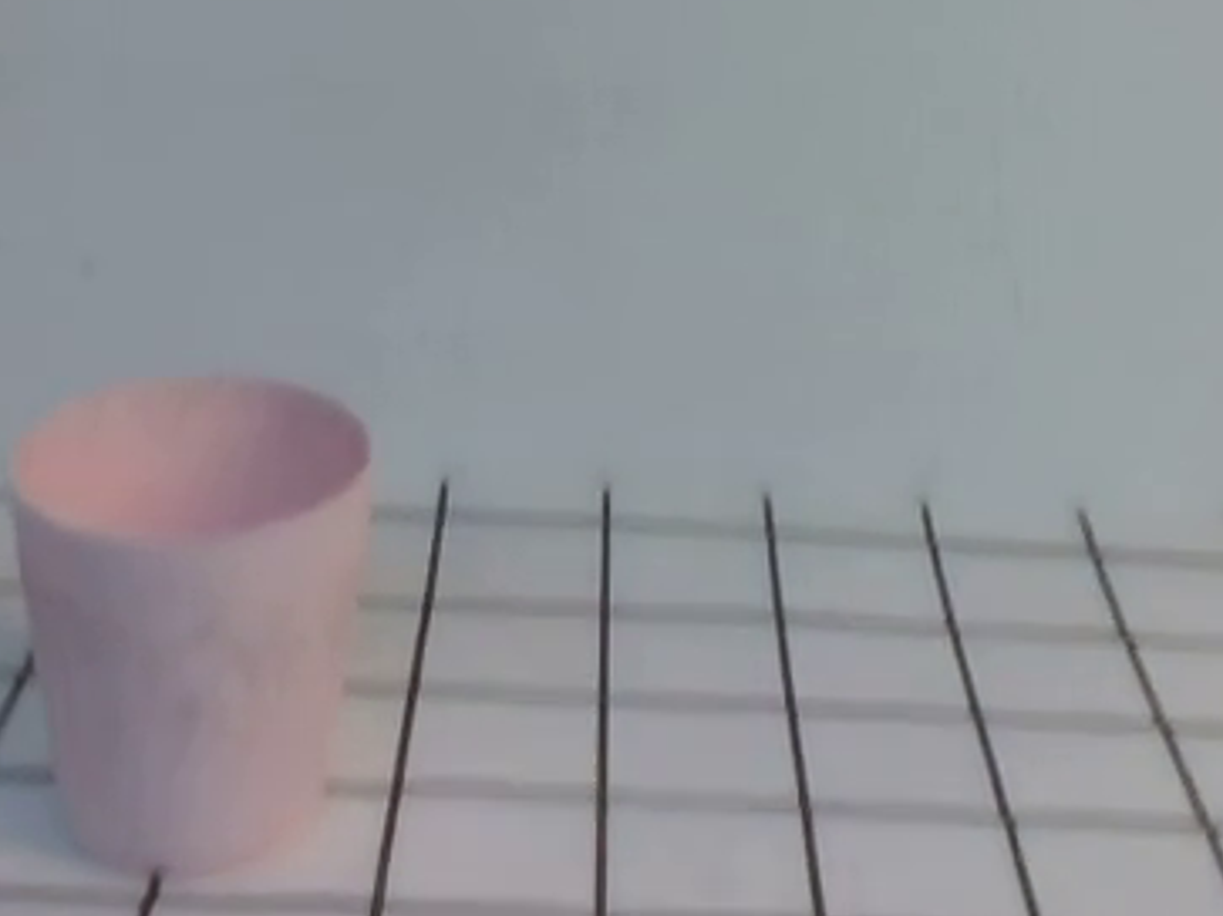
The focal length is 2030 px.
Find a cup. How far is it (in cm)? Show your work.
Location: (227, 702)
Edge pixels: (192, 382), (192, 870)
Size in the image = 870 - 382 = 488 px
Real size ~ 9.8 cm
Distance = focal length * real size / size in the image = 2030 * 9.8 / 488 = 40.8 cm
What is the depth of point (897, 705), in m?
0.462
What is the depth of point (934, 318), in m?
0.533
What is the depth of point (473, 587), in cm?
49.2
